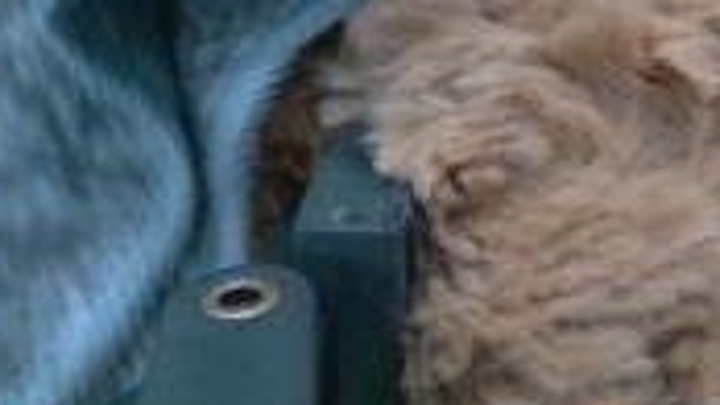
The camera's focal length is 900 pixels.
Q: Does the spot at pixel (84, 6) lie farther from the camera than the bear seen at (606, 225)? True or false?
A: true
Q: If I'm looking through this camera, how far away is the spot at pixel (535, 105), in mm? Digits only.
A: 73
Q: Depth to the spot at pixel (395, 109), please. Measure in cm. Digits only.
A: 7.7
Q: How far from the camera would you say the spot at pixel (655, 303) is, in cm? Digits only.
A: 6.8
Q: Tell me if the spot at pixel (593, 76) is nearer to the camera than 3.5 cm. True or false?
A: false
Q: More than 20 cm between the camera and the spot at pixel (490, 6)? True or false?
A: false
